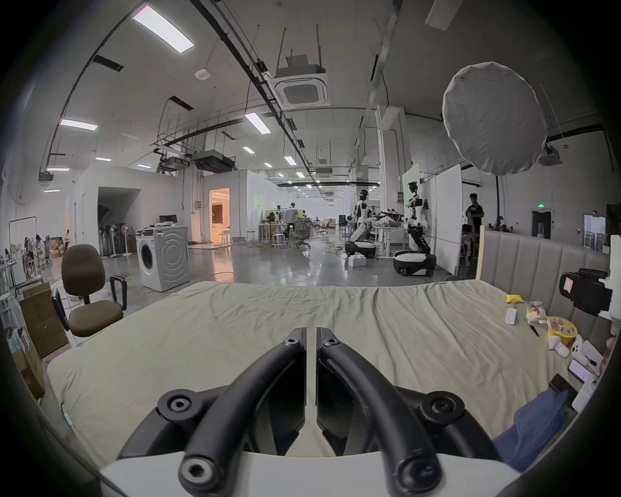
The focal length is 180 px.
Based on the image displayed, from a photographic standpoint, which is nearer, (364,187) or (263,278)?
(263,278)

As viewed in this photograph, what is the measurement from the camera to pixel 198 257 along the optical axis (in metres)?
4.514

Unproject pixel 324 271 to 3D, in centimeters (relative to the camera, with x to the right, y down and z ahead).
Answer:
(24.6, 40.3, 325.1)

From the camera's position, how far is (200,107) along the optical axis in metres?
3.857

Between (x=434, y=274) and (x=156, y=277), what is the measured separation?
13.498ft

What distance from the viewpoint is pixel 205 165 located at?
231.33 inches

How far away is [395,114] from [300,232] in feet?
13.491

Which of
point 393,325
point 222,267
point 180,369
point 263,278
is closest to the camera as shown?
point 180,369

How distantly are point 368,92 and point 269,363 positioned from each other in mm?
6438

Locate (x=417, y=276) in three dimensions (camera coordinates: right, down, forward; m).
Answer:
(1.707, 0.435, 2.609)

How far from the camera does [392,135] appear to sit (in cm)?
520.9

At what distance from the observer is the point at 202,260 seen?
4131 millimetres

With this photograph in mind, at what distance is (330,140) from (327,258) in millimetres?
5346

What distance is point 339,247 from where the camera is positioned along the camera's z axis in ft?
17.204

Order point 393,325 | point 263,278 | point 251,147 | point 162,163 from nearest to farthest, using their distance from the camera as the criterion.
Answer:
1. point 393,325
2. point 263,278
3. point 162,163
4. point 251,147

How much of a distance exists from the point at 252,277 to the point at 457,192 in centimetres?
362.2

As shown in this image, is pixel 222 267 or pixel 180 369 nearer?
pixel 180 369

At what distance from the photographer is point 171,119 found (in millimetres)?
4205

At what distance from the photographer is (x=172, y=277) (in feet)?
6.689

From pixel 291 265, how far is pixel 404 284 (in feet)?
7.351

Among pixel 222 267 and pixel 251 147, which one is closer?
pixel 222 267

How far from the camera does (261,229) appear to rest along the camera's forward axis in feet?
22.760

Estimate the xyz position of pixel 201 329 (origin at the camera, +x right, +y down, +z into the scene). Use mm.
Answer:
(-407, 299, 568)
